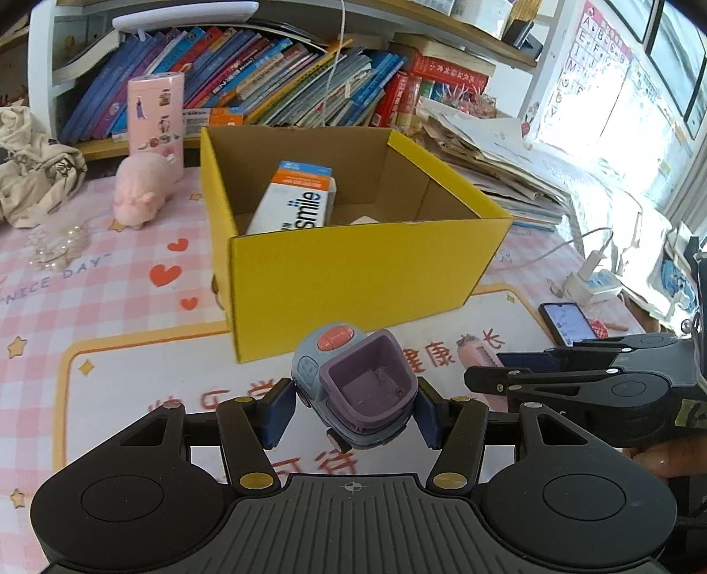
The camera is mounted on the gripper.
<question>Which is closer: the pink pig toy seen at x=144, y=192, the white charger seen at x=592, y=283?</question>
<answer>Of the pink pig toy seen at x=144, y=192 and the white charger seen at x=592, y=283, the one in front from the camera's view is the pink pig toy.</answer>
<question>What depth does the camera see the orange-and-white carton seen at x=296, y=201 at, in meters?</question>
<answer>In camera coordinates, the orange-and-white carton seen at x=296, y=201 has a depth of 0.262 meters.</answer>
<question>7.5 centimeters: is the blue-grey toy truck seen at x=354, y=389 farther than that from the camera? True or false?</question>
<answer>True</answer>
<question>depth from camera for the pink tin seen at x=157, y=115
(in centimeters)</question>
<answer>The camera sees the pink tin seen at x=157, y=115 at a depth of 32.1 centimeters.</answer>
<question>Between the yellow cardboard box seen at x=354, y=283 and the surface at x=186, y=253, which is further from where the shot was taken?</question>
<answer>Between the surface at x=186, y=253 and the yellow cardboard box seen at x=354, y=283, the greater distance from the camera belongs to the surface at x=186, y=253.</answer>
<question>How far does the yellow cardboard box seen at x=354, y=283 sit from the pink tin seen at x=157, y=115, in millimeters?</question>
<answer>The yellow cardboard box seen at x=354, y=283 lies at a distance from the pink tin seen at x=157, y=115 of about 357 millimeters.</answer>
